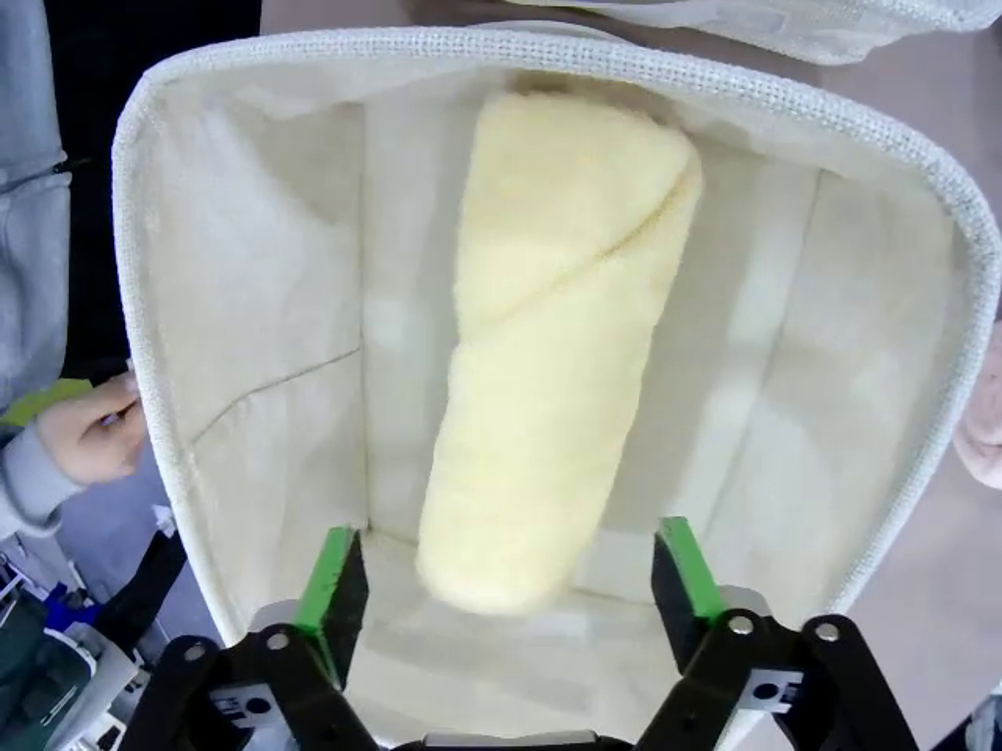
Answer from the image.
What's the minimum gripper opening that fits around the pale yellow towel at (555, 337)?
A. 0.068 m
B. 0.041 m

A. 0.068 m

